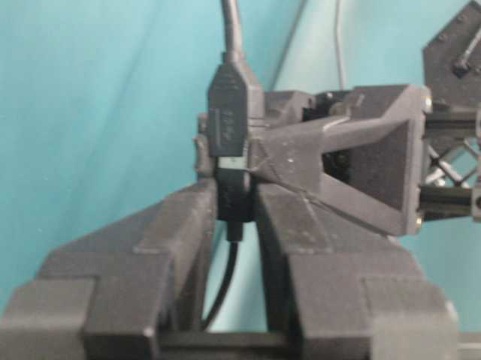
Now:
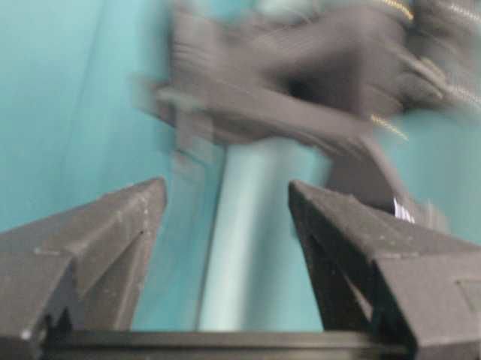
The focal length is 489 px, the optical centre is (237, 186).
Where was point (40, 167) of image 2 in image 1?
[70, 196]
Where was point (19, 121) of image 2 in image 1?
[63, 147]
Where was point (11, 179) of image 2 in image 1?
[39, 203]
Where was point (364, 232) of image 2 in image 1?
on the gripper
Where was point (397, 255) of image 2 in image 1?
on the gripper
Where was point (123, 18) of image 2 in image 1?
[183, 66]
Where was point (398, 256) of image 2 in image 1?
on the gripper
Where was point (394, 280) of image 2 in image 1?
on the gripper
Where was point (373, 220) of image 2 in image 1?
on the gripper
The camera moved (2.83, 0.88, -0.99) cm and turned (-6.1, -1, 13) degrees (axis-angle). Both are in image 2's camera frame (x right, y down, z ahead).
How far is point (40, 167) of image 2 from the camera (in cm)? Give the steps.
Same point in image 1: (70, 196)
Lens distortion: small
Without the rotation = (70, 196) rotated by (6.1, 1, -13) degrees = (80, 181)
Parallax in x = 80 - 40 = 40 px
Pixels from centre = 80 - 237 = -157 px
Depth = (focal length × move right - pixels from centre × move ahead) / parallax = (489 × 2.83 - (-157) × (-0.99)) / 40 = (1383.87 - 155.43) / 40 = 1228.44 / 40 = 30.7 cm
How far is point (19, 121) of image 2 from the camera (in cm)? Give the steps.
Same point in image 1: (63, 147)
Lens distortion: small
Without the rotation = (63, 147) rotated by (6.1, 1, -13) degrees = (61, 134)
Parallax in x = 61 - 19 = 42 px
Pixels from centre = 61 - 237 = -176 px
Depth = (focal length × move right - pixels from centre × move ahead) / parallax = (489 × 2.83 - (-176) × (-0.99)) / 42 = (1383.87 - 174.24) / 42 = 1209.63 / 42 = 28.8 cm
